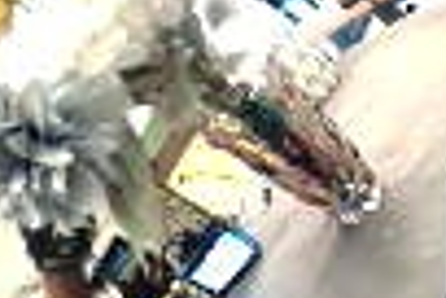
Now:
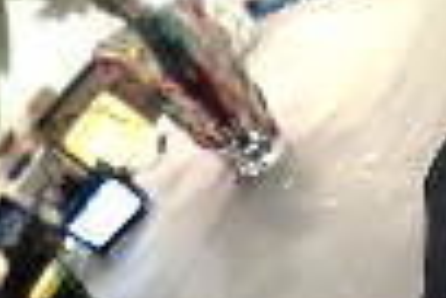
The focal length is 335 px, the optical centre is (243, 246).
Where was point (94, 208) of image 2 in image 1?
[211, 259]
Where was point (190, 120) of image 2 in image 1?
[292, 183]
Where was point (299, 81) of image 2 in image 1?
[386, 121]
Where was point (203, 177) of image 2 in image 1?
[309, 228]
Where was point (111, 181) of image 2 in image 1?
[225, 235]
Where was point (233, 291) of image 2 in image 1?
out of view
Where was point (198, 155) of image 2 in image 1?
[303, 209]
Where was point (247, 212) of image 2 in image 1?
[351, 259]
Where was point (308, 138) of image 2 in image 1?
[402, 180]
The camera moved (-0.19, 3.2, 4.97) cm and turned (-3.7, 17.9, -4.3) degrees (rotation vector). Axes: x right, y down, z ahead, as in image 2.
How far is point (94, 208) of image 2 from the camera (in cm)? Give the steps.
Same point in image 1: (211, 259)
Lens distortion: too large to triangulate
Depth by eye ≈ 51.1 cm
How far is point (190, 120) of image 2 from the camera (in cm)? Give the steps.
Same point in image 1: (292, 183)
Lens distortion: too large to triangulate
Depth by eye ≈ 35.6 cm
